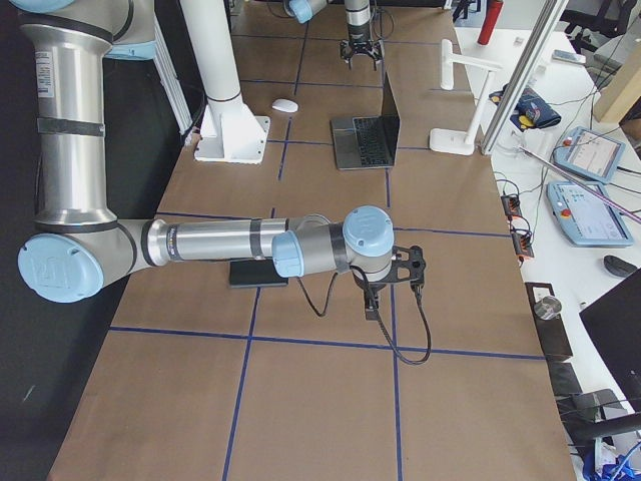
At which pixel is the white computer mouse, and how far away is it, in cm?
(278, 104), 160.0 cm
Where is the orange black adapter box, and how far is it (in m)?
(512, 205), 1.376 m
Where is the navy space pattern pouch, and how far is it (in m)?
(532, 110), 1.723 m
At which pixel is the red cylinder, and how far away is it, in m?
(489, 21), 2.042 m
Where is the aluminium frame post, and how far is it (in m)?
(549, 16), 1.021 m
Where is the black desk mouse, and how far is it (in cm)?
(622, 269), 124.8 cm
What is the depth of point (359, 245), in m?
0.549
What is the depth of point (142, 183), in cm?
136.7
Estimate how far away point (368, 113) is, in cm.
158.3
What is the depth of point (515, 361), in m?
0.985
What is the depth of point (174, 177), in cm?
136.9
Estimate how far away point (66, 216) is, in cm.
56.6
